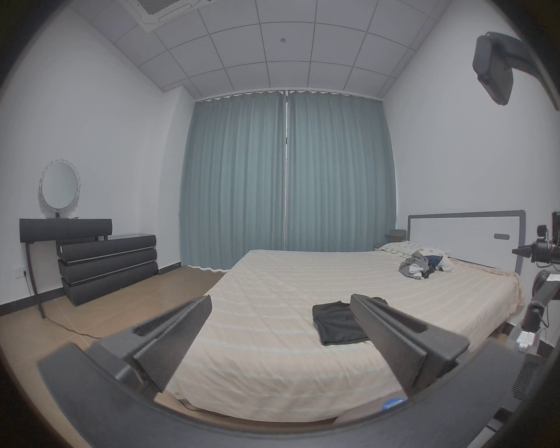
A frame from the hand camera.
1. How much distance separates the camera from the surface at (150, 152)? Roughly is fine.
Maybe 165 cm.
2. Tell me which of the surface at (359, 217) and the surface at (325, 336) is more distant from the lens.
Looks like the surface at (359, 217).
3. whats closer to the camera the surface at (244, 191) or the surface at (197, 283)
The surface at (197, 283) is nearer.
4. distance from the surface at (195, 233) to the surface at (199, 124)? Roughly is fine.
Roughly 183 cm in a straight line.
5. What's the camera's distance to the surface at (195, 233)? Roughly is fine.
The depth is 212 cm.
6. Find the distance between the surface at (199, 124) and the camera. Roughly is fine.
Maybe 209 cm.
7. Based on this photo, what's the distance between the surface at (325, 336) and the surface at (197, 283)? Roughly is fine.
That's roughly 172 cm.
